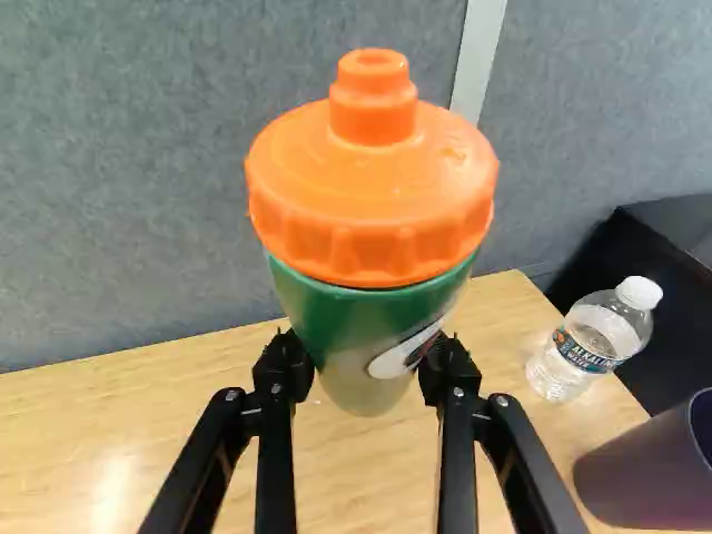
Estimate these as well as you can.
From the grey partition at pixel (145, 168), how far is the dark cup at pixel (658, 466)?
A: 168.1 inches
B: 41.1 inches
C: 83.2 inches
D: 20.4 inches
D: 20.4 inches
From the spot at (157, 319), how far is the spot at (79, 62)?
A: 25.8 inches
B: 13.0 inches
B: 13.0 inches
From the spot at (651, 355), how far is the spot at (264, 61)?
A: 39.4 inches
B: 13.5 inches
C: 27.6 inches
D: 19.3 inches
C: 27.6 inches
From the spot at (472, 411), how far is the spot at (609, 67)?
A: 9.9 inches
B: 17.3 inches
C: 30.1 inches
B: 17.3 inches
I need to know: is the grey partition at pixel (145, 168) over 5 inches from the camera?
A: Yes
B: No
A: Yes
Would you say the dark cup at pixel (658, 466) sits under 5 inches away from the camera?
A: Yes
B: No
B: No
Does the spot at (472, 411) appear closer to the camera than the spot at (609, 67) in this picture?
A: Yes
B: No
A: Yes
